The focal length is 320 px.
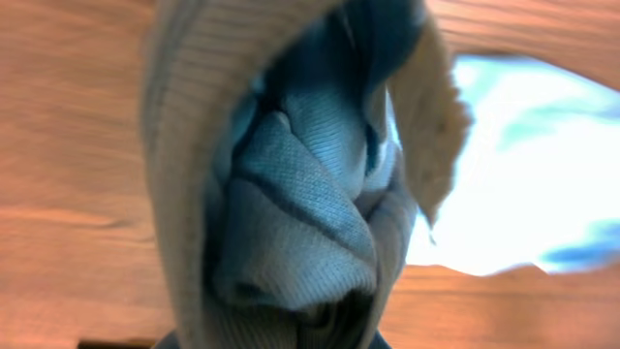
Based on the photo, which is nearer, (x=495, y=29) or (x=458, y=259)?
(x=495, y=29)

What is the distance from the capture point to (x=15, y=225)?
245mm

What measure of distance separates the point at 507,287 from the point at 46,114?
0.41 meters

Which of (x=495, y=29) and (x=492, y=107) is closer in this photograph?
(x=495, y=29)

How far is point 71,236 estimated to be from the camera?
10.01 inches

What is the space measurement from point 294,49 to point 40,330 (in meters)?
0.41

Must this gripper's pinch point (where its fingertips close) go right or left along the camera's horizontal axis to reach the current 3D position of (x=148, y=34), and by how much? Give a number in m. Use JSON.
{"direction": "left", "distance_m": 0.086}

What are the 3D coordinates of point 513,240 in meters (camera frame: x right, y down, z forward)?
(0.177, 0.057, 0.273)

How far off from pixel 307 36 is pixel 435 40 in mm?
72

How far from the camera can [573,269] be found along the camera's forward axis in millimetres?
303

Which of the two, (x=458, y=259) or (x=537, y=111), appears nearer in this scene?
(x=537, y=111)

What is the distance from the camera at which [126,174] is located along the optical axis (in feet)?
0.72

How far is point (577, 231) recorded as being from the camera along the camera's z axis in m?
0.27

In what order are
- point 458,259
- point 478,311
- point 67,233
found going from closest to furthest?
point 67,233, point 458,259, point 478,311

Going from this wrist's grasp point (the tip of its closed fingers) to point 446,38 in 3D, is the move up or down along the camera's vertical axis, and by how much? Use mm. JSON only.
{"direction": "up", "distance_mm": 110}

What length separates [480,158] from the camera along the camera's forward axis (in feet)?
0.71

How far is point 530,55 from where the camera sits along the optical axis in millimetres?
182

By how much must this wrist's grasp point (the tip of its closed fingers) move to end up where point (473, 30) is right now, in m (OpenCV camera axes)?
(0.091, -0.114, 0.077)

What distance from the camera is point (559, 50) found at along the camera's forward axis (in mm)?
180

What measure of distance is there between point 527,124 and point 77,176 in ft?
1.02

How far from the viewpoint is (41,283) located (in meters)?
0.29

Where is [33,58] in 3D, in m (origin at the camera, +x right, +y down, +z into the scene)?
(-0.155, -0.065, 0.174)

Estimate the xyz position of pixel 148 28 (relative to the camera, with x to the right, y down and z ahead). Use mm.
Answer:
(-87, -78, 166)

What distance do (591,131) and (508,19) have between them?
0.355 ft

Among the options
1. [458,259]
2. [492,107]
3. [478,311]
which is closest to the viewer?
[492,107]

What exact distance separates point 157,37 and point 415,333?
383mm

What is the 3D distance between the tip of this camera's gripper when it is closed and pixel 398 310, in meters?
0.28
